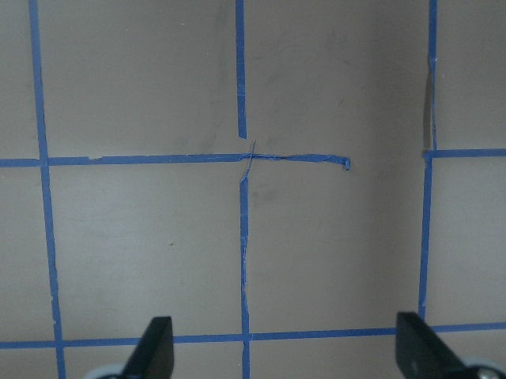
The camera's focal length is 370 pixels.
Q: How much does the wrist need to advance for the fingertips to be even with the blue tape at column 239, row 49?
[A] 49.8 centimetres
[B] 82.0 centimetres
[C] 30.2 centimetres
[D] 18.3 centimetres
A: C
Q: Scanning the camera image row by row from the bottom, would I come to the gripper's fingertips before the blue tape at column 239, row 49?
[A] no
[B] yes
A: B
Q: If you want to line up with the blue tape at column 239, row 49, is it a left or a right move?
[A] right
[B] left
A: B
